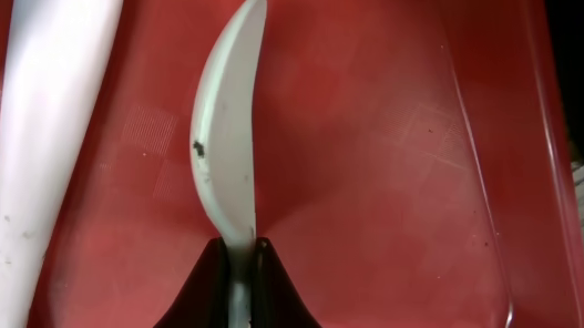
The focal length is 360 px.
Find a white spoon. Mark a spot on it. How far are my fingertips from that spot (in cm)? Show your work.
Where the fingertips would meet: at (238, 257), depth ≈ 9.5 cm
White spoon: at (221, 132), depth ≈ 8.5 cm
Forward = object depth - fingertip depth = 8.5 - 9.5 = -1.0 cm
Right of the fingertips ≈ -0.4 cm
Down from the fingertips ≈ -3.3 cm
Distance = sqrt(forward^2 + right^2 + down^2) = sqrt((-1.0)^2 + (-0.4)^2 + (-3.3)^2) = 3.5 cm
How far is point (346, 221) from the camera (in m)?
0.105
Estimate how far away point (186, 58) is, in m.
0.089
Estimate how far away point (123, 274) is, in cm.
10.2
